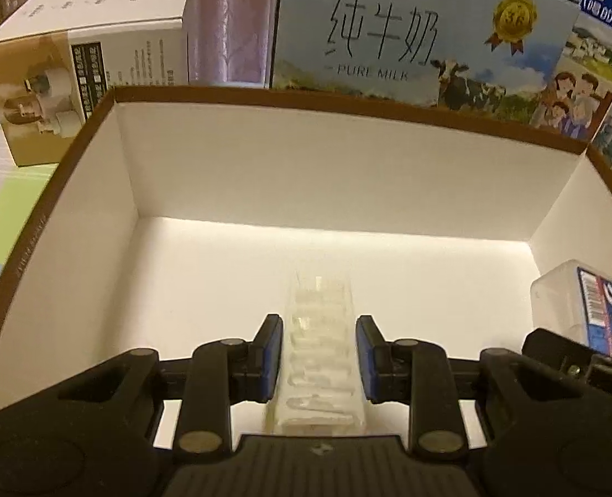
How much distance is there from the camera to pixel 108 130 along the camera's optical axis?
0.744ft

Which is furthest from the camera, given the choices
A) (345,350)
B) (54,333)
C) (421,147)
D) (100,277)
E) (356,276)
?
(356,276)

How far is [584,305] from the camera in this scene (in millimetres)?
152

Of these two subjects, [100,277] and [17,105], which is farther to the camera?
[17,105]

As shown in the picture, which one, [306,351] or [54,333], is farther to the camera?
[54,333]

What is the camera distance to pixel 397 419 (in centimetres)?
22.2

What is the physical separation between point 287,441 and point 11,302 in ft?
0.452

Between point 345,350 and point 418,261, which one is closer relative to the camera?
point 345,350

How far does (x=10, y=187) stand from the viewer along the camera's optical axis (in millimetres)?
312

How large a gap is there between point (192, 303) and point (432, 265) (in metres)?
0.182

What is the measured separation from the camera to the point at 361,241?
320 mm

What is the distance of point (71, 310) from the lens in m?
0.193

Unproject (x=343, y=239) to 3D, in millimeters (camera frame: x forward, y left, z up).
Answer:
(319, -29, 7)

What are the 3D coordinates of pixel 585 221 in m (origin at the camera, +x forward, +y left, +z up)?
(0.260, -0.211, 0.017)

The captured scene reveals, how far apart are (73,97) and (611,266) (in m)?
0.435

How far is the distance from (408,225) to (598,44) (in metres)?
0.305

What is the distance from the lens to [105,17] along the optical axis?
10.26 inches

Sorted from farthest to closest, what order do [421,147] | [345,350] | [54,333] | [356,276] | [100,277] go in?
[356,276] → [421,147] → [100,277] → [54,333] → [345,350]

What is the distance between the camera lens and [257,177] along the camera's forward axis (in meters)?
0.280

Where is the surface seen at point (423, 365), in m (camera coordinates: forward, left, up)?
(0.090, -0.027, -0.027)

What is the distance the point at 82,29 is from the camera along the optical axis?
0.249 metres

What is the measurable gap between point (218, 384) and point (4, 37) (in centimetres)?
33.7

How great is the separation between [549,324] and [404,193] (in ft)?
0.504
